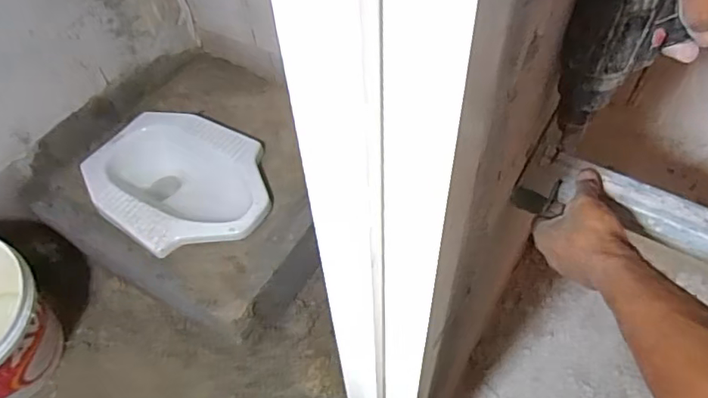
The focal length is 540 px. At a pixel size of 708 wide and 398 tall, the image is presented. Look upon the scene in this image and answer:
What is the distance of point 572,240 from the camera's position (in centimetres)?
45.6

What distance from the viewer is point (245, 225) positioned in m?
1.269

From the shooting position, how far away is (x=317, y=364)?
1.315 metres

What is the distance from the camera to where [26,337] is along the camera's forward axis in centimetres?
110.9

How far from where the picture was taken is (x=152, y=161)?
149.4cm

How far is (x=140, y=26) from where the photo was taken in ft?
4.916

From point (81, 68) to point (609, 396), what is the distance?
1.465 metres

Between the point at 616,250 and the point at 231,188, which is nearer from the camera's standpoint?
the point at 616,250

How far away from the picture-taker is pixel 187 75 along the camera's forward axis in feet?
5.392

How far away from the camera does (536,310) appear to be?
120.6 centimetres

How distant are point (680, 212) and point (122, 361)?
1271 millimetres

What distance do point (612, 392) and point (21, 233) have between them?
4.791ft

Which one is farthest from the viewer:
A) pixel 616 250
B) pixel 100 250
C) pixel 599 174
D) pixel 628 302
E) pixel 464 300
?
pixel 100 250

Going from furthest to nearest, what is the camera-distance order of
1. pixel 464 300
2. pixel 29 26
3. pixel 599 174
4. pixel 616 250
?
pixel 29 26, pixel 464 300, pixel 599 174, pixel 616 250

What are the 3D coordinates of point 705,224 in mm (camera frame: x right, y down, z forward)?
(322, 23, 490)

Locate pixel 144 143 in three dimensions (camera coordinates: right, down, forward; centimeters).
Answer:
(-56.9, -15.1, 145.7)

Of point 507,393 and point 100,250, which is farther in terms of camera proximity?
point 100,250

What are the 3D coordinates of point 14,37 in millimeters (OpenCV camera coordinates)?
(-771, -367, 1217)

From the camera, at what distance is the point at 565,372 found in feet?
3.730

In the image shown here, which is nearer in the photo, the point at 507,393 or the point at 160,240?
the point at 507,393

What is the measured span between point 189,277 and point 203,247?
0.244ft

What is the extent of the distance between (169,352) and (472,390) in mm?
750

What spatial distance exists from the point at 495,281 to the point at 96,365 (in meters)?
0.980
